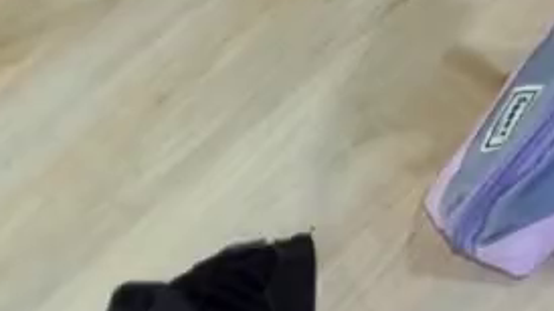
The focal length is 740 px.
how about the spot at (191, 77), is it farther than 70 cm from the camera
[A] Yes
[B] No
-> B
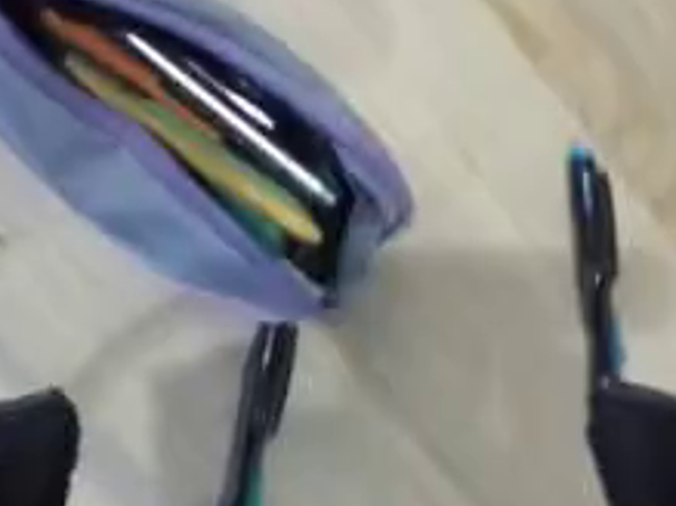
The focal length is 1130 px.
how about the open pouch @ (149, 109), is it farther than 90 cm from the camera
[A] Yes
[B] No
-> B
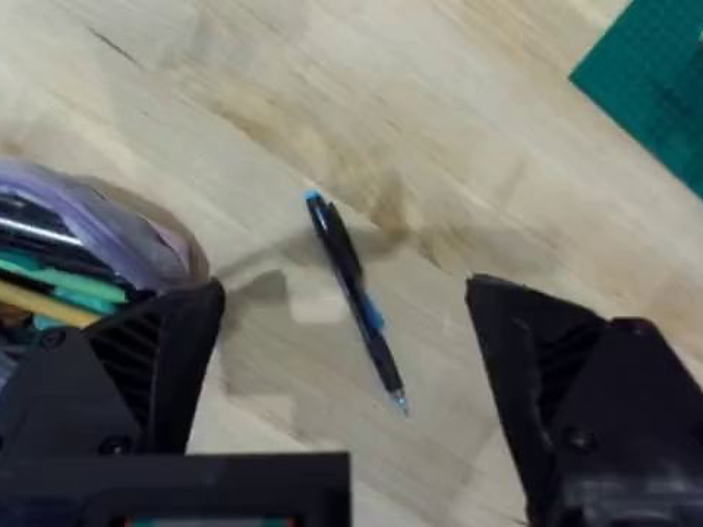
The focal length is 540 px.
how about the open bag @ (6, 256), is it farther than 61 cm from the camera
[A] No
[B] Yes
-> A
